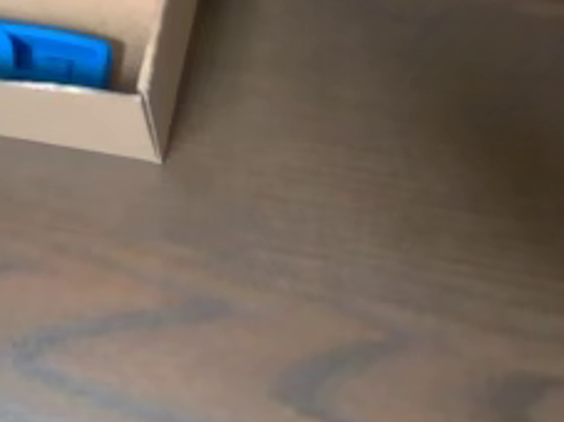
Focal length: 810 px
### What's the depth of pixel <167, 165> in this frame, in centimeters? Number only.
42.1

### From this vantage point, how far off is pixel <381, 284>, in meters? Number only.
0.415

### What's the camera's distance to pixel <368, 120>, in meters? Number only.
0.434

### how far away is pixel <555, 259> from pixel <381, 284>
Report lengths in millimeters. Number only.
81

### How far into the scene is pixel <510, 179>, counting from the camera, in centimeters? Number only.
43.2

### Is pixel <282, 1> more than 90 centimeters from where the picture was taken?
No

